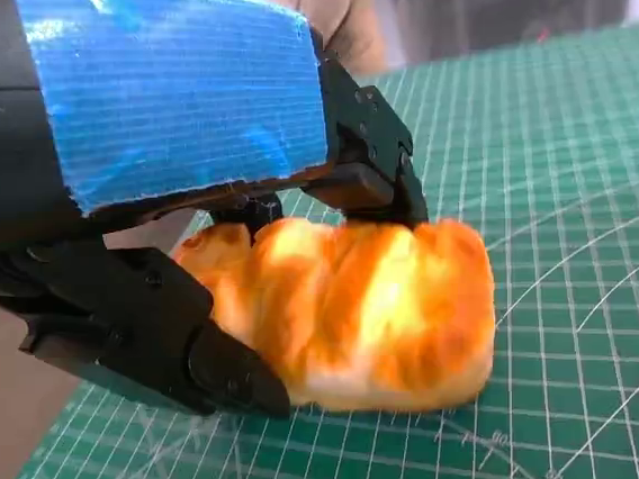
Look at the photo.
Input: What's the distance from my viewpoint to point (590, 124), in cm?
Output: Roughly 21.0cm
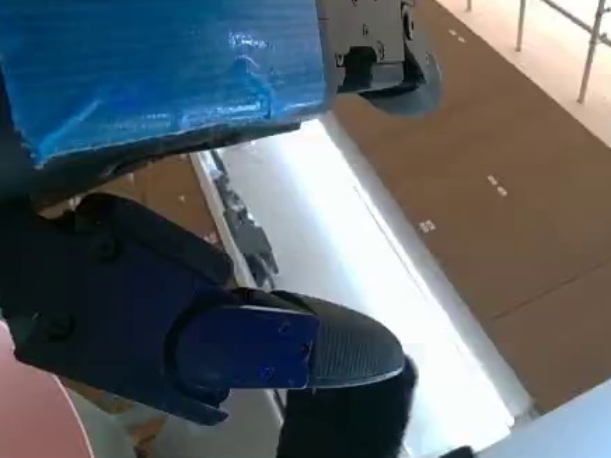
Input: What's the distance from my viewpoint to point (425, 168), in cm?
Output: Roughly 233.2cm
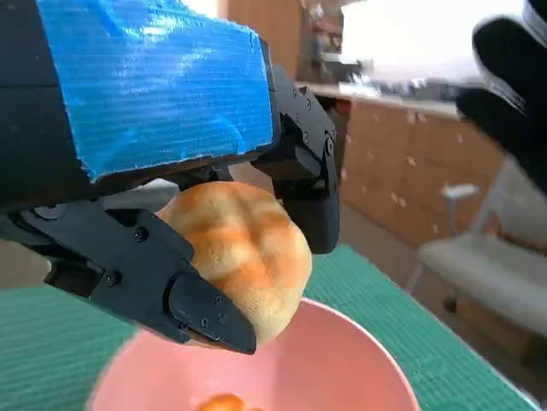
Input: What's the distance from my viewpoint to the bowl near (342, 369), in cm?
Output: Roughly 27.1cm
